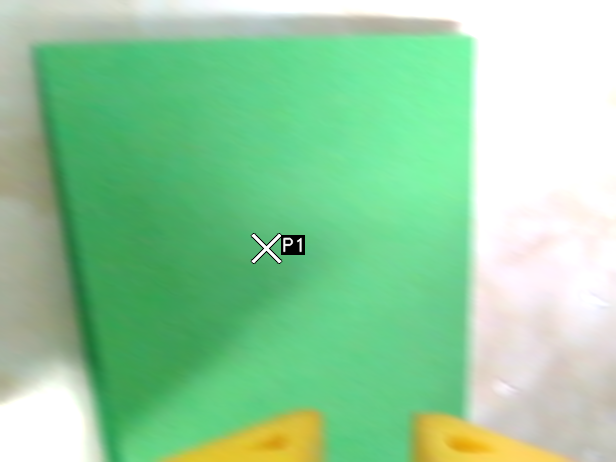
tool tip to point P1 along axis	3.4 centimeters
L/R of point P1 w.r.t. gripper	left
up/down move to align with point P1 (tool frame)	up by 1.6 centimeters
